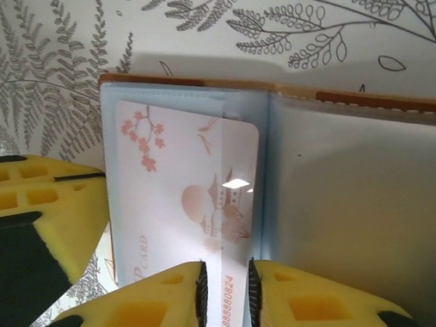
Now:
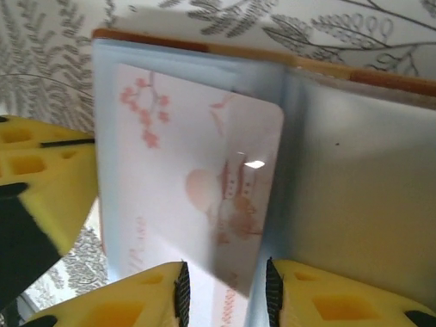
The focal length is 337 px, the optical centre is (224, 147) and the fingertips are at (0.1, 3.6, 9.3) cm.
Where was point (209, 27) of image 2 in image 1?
[183, 23]
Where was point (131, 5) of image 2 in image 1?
[117, 10]
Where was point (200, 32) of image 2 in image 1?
[176, 28]
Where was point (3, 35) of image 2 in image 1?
[2, 46]
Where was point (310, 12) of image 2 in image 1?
[262, 5]
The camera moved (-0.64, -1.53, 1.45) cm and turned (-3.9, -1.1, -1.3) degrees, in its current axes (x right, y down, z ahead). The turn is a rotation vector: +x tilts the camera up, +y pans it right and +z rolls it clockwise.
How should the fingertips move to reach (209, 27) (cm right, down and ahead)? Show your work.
In image 1: (183, 23)
Lens distortion: small
Without the rotation = (183, 23) rotated by (3.9, 1.1, 1.3) degrees = (192, -4)
Disparity in y = -4 − 27 = -31 px
Pixels from centre = -4 − 147 = -151 px
Depth = (focal length × move down − pixels from centre × move ahead) / disparity = (337 × (-1.53) − (-151) × 1.45) / (-31) = (-515.61 − (-218.95)) / (-31) = -296.66 / (-31) = 9.6 cm
Right of the camera = (x − centre x) × depth / focal length = (209 − 224) × 9.6 / 337 = -0.4 cm
Down from the camera = (y − centre y) × depth / focal length = (27 − 147) × 9.6 / 337 = -3.4 cm
From the fingertips = (right, down, depth) − fingertips = (-0.4, -3.4, 9.6) − (0.1, 3.6, 9.3) = (-0.5, -7.0, 0.3) cm
Would the fingertips close on that exact spot? no
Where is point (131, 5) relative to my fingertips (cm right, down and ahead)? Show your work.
In image 1: (117, 10)
Lens distortion: small
Without the rotation = (117, 10) rotated by (3.9, 1.1, 1.3) degrees = (124, -19)
Disparity in y = -19 − 5 = -24 px
Pixels from centre = -19 − 147 = -166 px
Depth = (focal length × move down − pixels from centre × move ahead) / disparity = (337 × (-1.53) − (-166) × 1.45) / (-24) = (-515.61 − (-240.7)) / (-24) = -274.91 / (-24) = 11.5 cm
Right of the camera = (x − centre x) × depth / focal length = (131 − 224) × 11.5 / 337 = -3.2 cm
Down from the camera = (y − centre y) × depth / focal length = (5 − 147) × 11.5 / 337 = -4.8 cm
From the fingertips = (right, down, depth) − fingertips = (-3.2, -4.8, 11.5) − (0.1, 3.6, 9.3) = (-3.3, -8.4, 2.2) cm
Would the fingertips close on that exact spot? no
